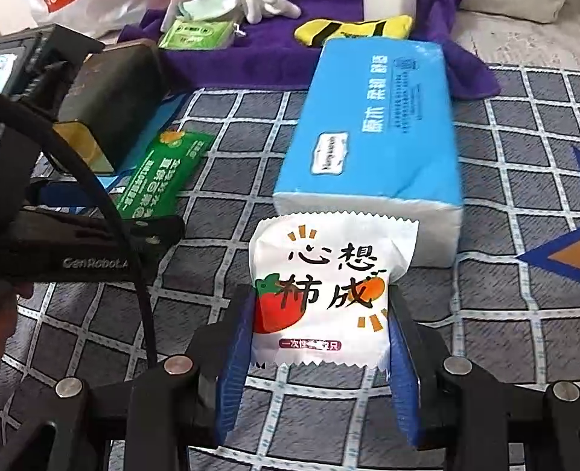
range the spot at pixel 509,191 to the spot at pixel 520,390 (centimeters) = 18
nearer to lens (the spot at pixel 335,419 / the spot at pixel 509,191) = spot at pixel 335,419
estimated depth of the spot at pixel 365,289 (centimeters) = 11
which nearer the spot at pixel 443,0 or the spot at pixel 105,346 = spot at pixel 105,346
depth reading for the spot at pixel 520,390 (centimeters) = 7
